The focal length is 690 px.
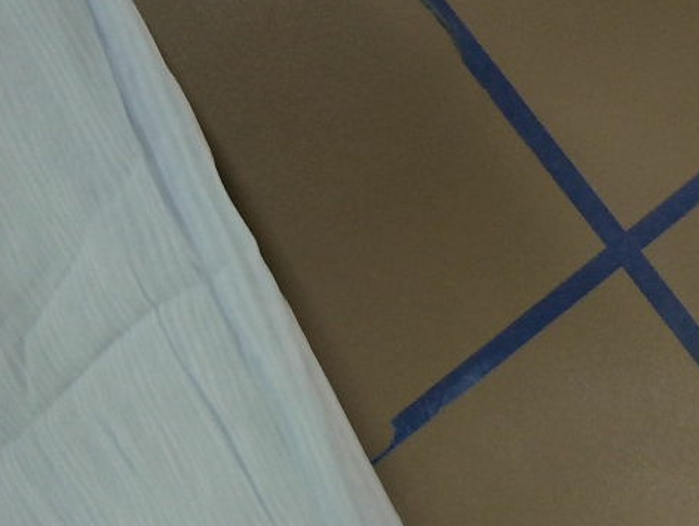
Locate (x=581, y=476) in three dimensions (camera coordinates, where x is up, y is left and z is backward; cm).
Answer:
(-8.8, -9.6, -28.0)

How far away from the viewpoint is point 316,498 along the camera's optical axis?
22.1 cm

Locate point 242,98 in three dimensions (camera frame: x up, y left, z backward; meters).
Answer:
(0.067, 0.044, -0.283)

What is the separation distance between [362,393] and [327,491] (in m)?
0.066

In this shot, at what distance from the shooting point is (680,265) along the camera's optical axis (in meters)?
0.279

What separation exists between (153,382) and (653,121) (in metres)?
0.221

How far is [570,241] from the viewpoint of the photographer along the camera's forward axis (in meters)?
0.280

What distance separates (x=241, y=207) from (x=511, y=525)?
6.78 inches

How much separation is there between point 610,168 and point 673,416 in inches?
4.17

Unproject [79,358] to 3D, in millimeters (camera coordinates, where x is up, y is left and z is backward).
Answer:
(-34, 97, -250)

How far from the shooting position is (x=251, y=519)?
0.225 metres

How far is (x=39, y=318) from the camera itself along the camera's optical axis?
0.842 feet

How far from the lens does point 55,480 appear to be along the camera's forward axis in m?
0.249

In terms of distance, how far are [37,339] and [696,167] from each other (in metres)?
0.267

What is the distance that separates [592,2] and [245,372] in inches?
8.00

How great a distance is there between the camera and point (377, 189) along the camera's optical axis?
282 mm

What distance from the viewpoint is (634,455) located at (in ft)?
0.918

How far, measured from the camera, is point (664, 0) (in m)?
0.279
